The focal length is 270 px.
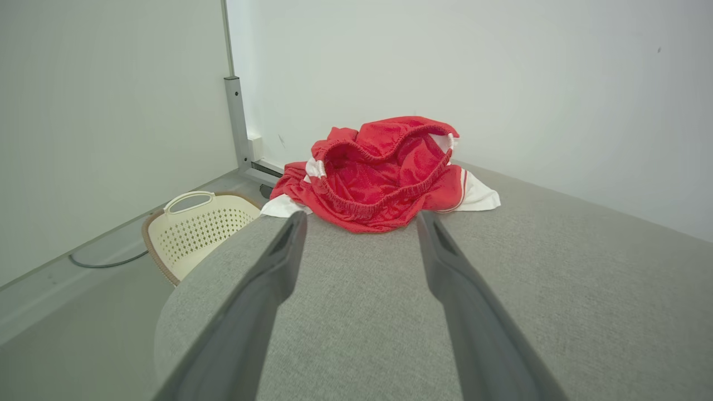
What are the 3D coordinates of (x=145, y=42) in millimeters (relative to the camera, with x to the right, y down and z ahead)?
(-503, -407, 613)

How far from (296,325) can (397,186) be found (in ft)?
0.66

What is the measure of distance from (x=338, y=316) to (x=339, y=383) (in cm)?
5.2

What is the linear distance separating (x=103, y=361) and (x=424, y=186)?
69.3 cm

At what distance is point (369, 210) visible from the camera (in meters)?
0.30

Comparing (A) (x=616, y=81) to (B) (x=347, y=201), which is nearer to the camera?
(B) (x=347, y=201)

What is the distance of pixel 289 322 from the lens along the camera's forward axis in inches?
9.06

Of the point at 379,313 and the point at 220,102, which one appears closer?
the point at 379,313

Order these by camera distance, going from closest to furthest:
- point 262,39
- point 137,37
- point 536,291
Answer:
point 536,291 → point 137,37 → point 262,39

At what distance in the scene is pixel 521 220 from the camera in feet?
1.14

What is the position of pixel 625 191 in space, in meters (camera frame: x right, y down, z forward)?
(0.566, -0.044, 0.540)

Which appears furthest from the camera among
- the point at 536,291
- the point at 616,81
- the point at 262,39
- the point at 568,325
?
the point at 262,39

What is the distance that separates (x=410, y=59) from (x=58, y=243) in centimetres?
91.5

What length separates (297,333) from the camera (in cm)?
22.3

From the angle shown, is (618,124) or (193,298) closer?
(193,298)

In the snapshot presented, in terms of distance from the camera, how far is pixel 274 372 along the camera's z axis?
0.20 metres

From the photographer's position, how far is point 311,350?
21.3 cm

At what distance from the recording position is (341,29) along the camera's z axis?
684 millimetres

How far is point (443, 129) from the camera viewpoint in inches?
12.68

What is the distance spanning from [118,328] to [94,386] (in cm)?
12.3

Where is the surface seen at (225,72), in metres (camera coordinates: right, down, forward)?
(-0.409, -0.437, 0.825)

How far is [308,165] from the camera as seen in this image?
33.0 cm

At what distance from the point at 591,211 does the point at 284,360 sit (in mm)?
463
